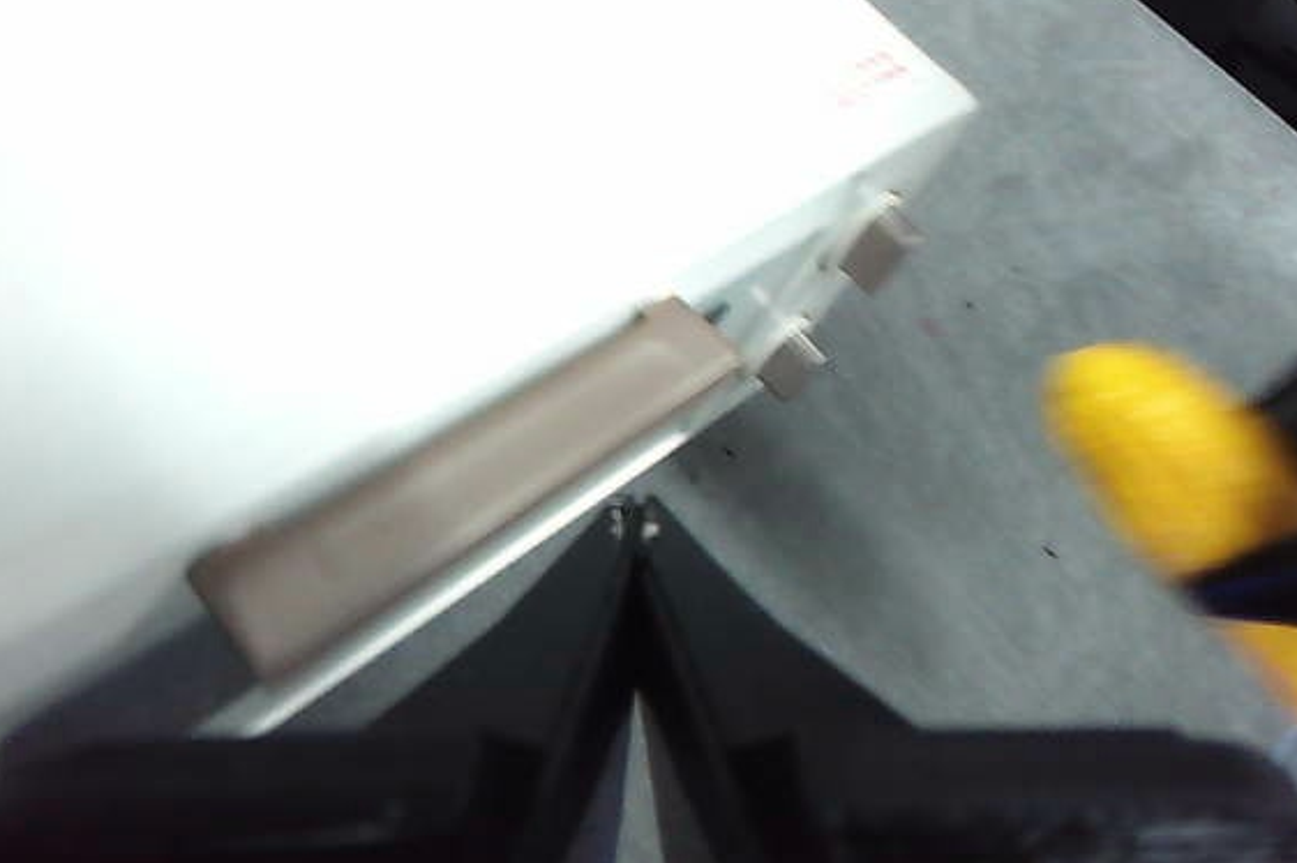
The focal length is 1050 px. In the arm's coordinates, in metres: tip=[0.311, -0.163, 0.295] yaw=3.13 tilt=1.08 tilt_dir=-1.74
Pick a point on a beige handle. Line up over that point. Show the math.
Beige handle: pixel (301, 582)
Going straight down, the gripper lands at: (518, 778)
Offset right in the image ≈ -0.043 m
Offset up in the image ≈ 0.034 m
Image right, in the arm's axes = (cos(yaw), sin(yaw)) = (cos(3.13), sin(3.13)) = (-1.000, 0.012)
Image up, in the arm's axes = (-sin(yaw), cos(yaw)) = (-0.012, -1.000)
Move = offset right * image right + offset up * image up = -0.043 * (-1.000, 0.012) + 0.034 * (-0.012, -1.000) = (0.043, -0.035) m
Goal = tip + move = (0.311, -0.163) + (0.043, -0.035) = (0.354, -0.198) m
Length of the move = sqrt(0.043^2 + (-0.035)^2) = 0.055 m
Already lined up (within 0.02 m)? 0.055 >= 0.02, so no
